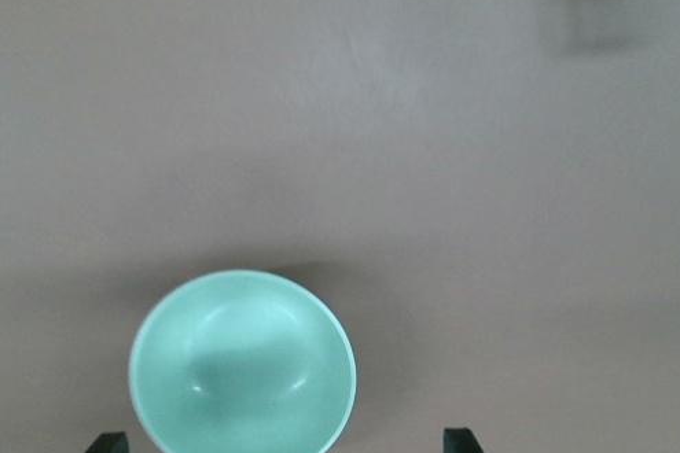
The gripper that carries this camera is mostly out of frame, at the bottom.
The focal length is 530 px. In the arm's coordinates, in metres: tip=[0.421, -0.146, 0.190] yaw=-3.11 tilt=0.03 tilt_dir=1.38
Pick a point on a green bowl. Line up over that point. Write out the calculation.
Green bowl: pixel (242, 376)
Where the gripper would land: (304, 301)
Error right in the image ≈ -0.044 m
Error up in the image ≈ -0.058 m
Image right, in the arm's axes = (cos(yaw), sin(yaw)) = (cos(-3.11), sin(-3.11)) = (-1.000, -0.032)
Image up, in the arm's axes = (-sin(yaw), cos(yaw)) = (0.032, -1.000)
Move = error right × image right + error up × image up = -0.044 × (-1.000, -0.032) + (-0.058) × (0.032, -1.000) = (0.042, 0.059) m
Target = tip + move = (0.421, -0.146) + (0.042, 0.059) = (0.463, -0.087) m
Length of the move = √(0.042² + 0.059²) = 0.072 m
Already lined up (within 0.02 m)? 0.072 ≥ 0.02, so no
